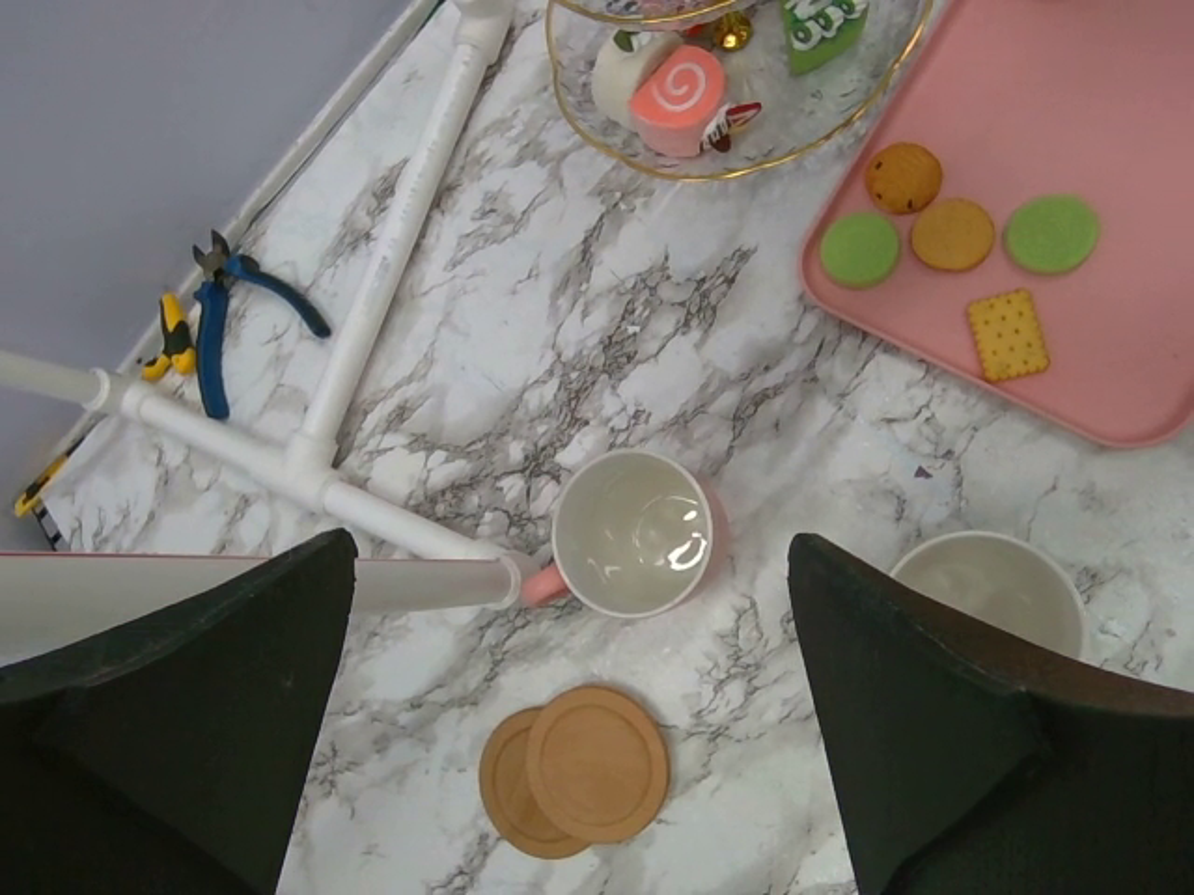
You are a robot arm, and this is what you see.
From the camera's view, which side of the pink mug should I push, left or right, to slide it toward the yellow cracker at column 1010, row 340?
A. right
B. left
B. left
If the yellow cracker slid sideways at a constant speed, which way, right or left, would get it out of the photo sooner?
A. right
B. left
A. right
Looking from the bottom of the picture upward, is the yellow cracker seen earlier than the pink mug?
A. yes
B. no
B. no
